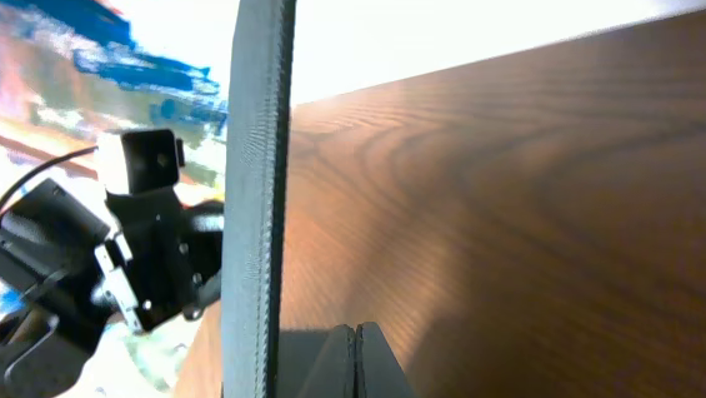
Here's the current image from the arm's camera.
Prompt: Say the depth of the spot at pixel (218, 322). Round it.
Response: 84 centimeters

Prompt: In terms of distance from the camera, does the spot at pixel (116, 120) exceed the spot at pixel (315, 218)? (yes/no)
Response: yes

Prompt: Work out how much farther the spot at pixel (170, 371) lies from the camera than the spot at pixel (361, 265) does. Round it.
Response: 90 centimeters

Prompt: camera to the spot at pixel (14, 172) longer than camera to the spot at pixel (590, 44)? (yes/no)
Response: yes

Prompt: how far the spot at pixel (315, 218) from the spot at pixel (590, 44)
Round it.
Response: 39 centimeters

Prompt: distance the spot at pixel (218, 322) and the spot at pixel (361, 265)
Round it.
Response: 56 centimeters

